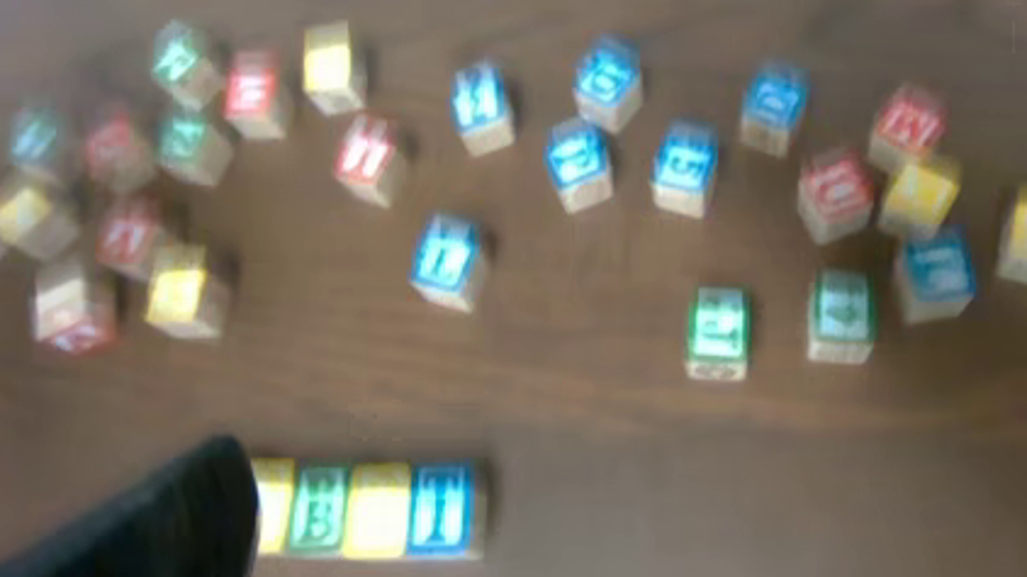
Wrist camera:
I'm about to grab the plain yellow block @ column 383, row 478. How wide is it? Give it in metres.
=> 0.030
Tell me the width of the yellow-faced cube @ column 923, row 186 in the real world. Give it in metres.
=> 0.034
Distance of the yellow-faced cube @ column 923, row 186 from the lens? Give it in metres.
=> 0.425
longest dimension the plain yellow block @ column 383, row 478
Give it in metres.
=> 0.043
How far into the scene is the plain yellow block @ column 383, row 478, counting from the camera? Give it in metres.
=> 0.386
